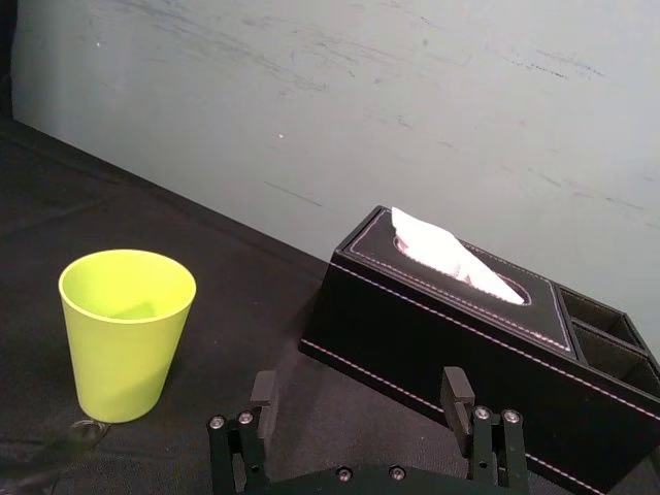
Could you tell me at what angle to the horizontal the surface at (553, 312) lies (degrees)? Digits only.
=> 1
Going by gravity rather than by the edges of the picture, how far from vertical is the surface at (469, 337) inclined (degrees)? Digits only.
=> 0
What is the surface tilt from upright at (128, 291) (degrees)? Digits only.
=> 6
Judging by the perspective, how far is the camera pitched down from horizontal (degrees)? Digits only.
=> 27
